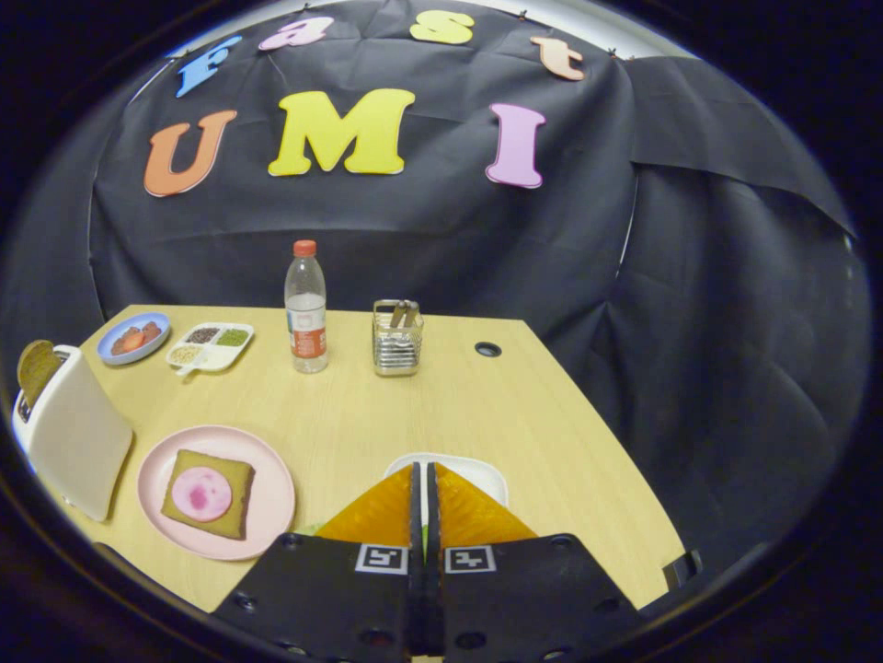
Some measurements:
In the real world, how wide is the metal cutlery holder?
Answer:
7.8 cm
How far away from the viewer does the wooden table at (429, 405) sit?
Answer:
43.4 cm
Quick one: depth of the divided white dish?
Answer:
43.6 cm
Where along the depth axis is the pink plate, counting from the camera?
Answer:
21.1 cm
